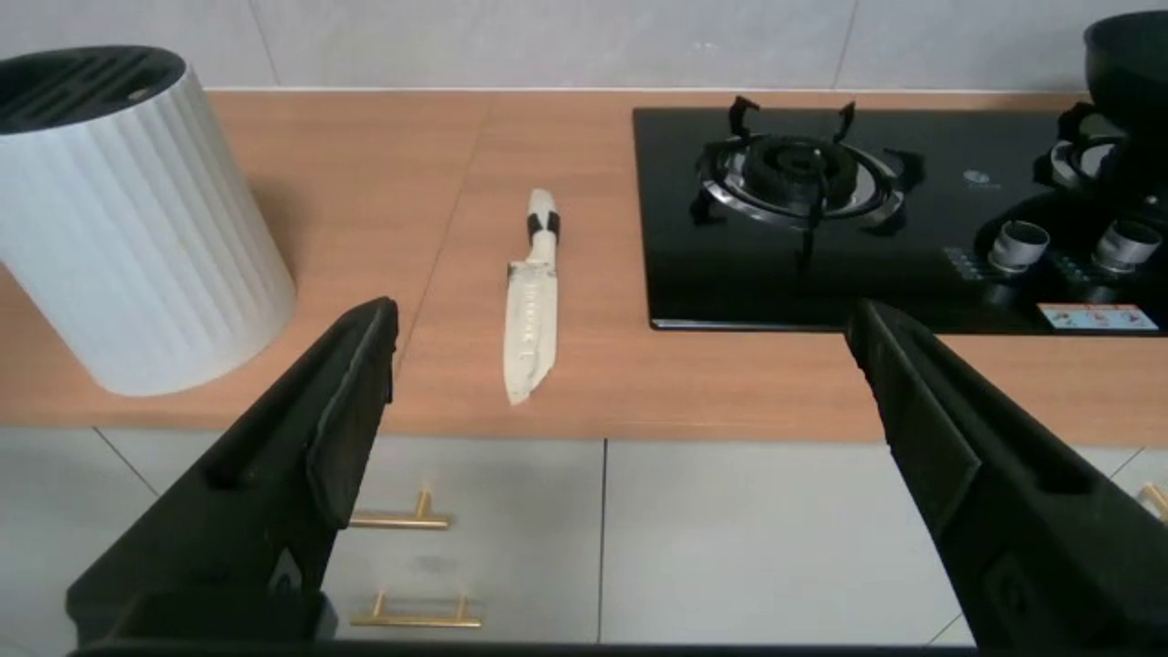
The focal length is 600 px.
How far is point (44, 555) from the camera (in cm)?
61.7
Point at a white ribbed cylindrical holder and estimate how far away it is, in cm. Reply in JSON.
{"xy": [137, 210], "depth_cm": 35.6}
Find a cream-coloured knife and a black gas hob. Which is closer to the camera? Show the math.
Cream-coloured knife: at (530, 314), depth ≈ 47.1 cm
Black gas hob: at (876, 210), depth ≈ 59.3 cm
Depths: 47.1 < 59.3
Answer: cream-coloured knife
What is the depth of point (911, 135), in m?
0.723
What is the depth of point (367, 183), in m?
0.650
